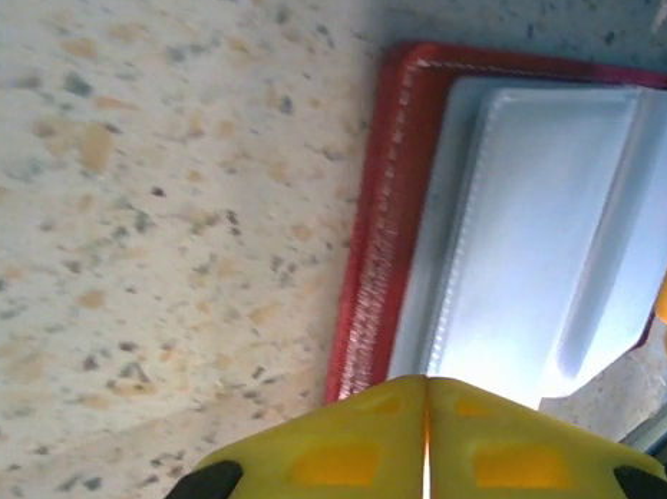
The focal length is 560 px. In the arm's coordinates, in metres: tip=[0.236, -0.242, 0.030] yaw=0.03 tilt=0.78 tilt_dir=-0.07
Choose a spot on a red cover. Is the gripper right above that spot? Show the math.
Red cover: at (420, 72)
Where the gripper would land: (370, 358)
Error right in the picture ≈ 0.013 m
Error up in the picture ≈ 0.051 m
Picture right, in the arm's axes = (cos(yaw), sin(yaw)) = (cos(0.03), sin(0.03)) = (1.000, 0.030)
Picture up, in the arm's axes = (-sin(yaw), cos(yaw)) = (-0.030, 1.000)
Move = error right × picture right + error up × picture up = 0.013 × (1.000, 0.030) + 0.051 × (-0.030, 1.000) = (0.011, 0.051) m
Goal = tip + move = (0.236, -0.242) + (0.011, 0.051) = (0.247, -0.191) m
Distance to move = √(0.011² + 0.051²) = 0.052 m
Lined up (within 0.02 m)? 0.052 ≥ 0.02, so no
